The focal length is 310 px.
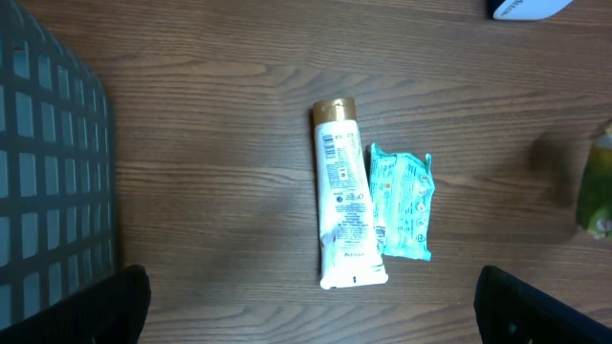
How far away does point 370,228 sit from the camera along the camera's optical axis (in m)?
0.336

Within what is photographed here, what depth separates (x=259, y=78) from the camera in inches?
14.44

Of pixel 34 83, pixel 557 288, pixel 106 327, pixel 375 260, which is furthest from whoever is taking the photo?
pixel 557 288

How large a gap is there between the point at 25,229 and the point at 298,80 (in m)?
0.286

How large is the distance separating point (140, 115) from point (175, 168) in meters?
0.072

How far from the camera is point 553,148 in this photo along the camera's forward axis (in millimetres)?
411

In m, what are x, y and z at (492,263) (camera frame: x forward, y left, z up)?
(0.395, -0.239, -0.116)

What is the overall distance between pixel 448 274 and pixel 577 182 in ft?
0.727

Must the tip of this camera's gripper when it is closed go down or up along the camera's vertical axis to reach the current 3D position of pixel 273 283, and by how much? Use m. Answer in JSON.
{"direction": "down", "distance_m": 0.095}

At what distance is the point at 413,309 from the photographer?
381 mm

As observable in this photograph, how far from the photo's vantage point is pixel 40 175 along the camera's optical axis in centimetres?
19.7

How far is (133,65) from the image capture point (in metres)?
0.350

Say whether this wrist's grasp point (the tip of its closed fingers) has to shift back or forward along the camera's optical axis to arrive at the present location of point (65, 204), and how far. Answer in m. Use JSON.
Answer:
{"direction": "forward", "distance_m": 0.125}

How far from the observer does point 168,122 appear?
1.157ft

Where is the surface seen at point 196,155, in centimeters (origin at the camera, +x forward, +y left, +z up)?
(35.5, 12.6, 2.0)

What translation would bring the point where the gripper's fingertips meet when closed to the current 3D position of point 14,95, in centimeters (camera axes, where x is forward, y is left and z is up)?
(8.5, 17.0, 7.9)

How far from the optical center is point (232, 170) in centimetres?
36.0

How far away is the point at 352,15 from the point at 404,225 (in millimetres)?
262

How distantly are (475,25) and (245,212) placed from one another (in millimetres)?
381

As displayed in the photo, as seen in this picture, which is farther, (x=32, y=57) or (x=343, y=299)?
(x=343, y=299)

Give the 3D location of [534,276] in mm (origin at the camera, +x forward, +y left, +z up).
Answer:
(402, -297, -136)

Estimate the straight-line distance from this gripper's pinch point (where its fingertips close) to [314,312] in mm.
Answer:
301

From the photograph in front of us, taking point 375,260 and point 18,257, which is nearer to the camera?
point 18,257

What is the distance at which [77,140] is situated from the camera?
0.799 feet

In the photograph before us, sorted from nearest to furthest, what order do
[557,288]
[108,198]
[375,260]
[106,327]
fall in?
1. [106,327]
2. [108,198]
3. [375,260]
4. [557,288]

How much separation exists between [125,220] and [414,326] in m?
0.363

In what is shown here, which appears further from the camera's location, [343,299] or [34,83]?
[343,299]
